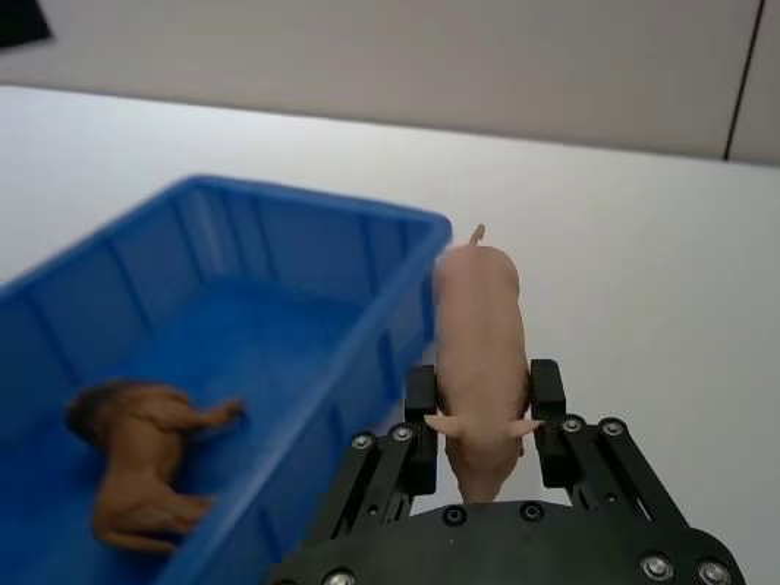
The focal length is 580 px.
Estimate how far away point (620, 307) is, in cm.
35.8
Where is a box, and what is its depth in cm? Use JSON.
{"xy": [293, 242], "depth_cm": 35.0}
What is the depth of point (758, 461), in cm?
26.5
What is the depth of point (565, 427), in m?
0.148
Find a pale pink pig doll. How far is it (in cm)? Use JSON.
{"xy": [481, 321], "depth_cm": 17.1}
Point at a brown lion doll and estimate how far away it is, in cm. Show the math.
Pixel: (140, 464)
Edge pixels: (121, 549), (161, 385)
Size in pixels = sqrt((161 - 121)^2 + (549 - 385)^2) = 169 px
True size: about 6.6 cm
Depth = focal length * true size / size in pixels = 580 * 6.6 / 169 = 22.7 cm
